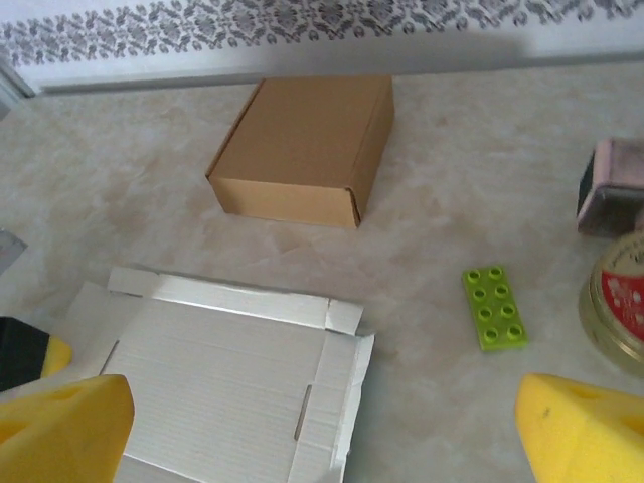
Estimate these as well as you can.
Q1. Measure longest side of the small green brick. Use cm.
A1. 6.3

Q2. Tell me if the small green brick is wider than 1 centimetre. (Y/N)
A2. Y

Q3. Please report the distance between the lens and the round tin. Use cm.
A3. 24.3

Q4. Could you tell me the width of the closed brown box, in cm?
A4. 16.3

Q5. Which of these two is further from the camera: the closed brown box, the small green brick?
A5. closed brown box

